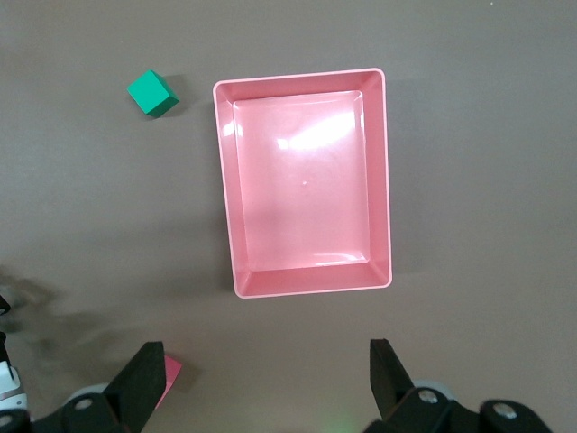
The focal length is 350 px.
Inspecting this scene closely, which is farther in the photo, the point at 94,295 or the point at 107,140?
the point at 94,295

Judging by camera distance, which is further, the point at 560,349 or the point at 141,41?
the point at 560,349

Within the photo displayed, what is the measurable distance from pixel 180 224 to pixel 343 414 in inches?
19.01

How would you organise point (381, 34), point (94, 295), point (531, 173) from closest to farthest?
point (381, 34), point (531, 173), point (94, 295)

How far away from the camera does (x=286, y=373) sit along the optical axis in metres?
0.666

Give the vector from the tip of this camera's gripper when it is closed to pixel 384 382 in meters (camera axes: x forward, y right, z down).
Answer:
(-0.039, 0.045, -0.001)

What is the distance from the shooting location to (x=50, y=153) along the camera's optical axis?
0.595m

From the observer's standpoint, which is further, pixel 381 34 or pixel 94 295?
pixel 94 295

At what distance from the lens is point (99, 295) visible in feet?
2.096

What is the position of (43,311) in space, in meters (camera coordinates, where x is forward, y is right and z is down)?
(0.644, -0.460, 0.175)

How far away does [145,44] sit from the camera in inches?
22.24

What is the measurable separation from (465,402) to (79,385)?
0.752 m

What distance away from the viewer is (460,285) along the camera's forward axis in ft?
2.083

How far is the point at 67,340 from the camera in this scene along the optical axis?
65.4cm

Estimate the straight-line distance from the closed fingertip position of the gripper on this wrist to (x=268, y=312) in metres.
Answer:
0.495

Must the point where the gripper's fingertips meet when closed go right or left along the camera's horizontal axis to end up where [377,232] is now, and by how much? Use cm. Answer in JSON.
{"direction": "right", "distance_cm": 15.4}

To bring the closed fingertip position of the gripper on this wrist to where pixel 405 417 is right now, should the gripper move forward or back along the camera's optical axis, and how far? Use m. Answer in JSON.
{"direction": "back", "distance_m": 0.070}

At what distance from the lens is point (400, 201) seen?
0.609m

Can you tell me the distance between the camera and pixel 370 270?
0.594 metres

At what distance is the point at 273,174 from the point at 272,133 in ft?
0.229

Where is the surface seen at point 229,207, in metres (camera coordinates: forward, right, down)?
(0.522, -0.091, -0.016)

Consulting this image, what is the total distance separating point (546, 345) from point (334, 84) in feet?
2.050

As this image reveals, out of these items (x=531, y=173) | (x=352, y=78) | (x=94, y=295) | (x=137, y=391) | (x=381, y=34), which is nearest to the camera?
(x=137, y=391)

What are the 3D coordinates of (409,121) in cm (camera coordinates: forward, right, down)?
(58.5, 20.1, -16.3)

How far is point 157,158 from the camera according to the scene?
597 millimetres

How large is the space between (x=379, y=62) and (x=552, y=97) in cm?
29.7

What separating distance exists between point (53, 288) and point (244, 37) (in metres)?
0.561
